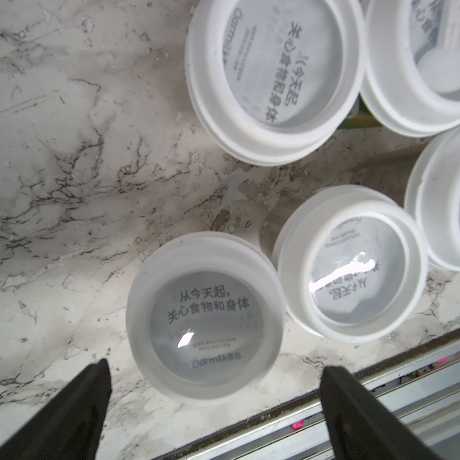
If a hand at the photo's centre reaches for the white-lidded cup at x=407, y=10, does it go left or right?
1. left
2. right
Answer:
2
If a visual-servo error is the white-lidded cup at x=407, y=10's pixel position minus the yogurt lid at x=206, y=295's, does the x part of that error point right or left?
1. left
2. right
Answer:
2
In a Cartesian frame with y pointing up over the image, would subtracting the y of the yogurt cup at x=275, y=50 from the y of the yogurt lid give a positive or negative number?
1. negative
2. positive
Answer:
1
